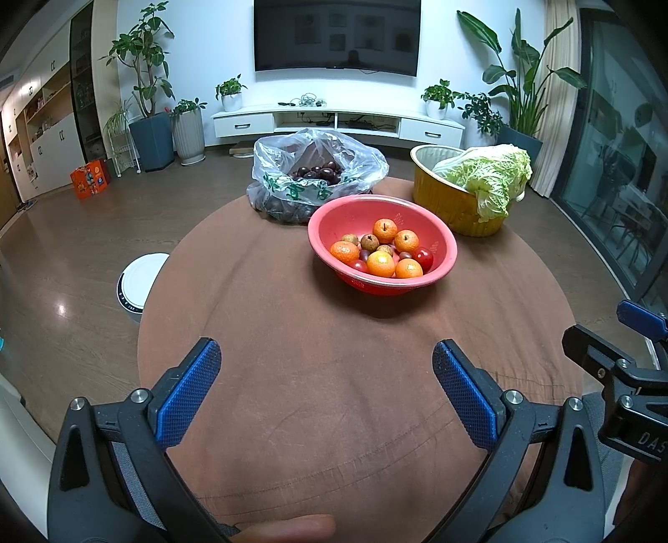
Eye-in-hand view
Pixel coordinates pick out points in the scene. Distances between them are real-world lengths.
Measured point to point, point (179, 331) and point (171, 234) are 122.4 cm apart.
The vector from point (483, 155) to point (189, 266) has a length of 49.0 cm.
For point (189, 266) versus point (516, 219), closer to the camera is point (189, 266).
